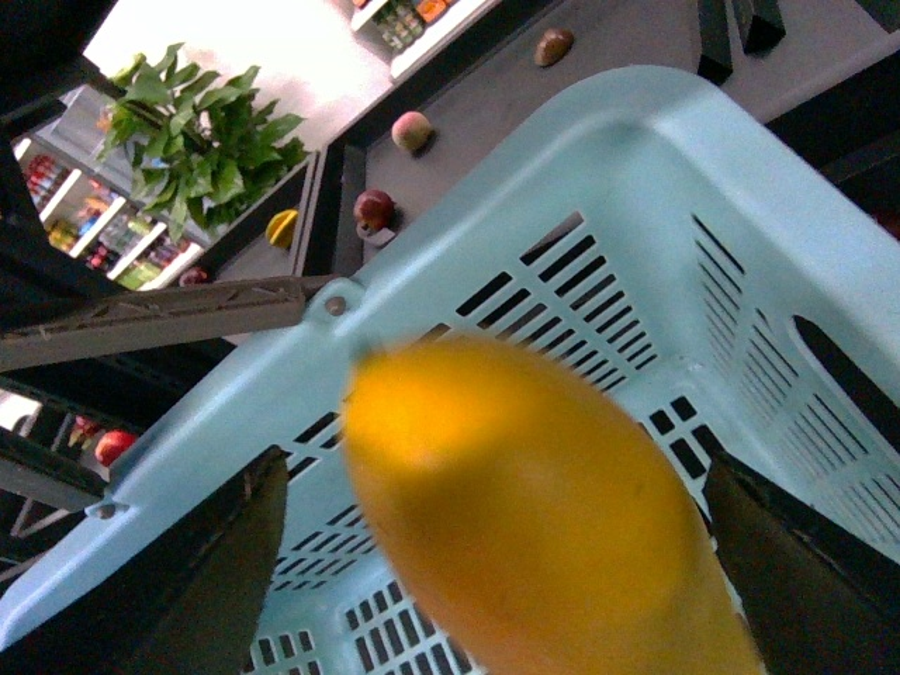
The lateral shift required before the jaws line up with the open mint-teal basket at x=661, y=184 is 6 cm to the right.
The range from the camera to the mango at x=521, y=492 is 9 cm.
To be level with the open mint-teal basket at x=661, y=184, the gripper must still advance 10 cm.
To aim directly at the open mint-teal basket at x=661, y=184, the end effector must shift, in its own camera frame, up.
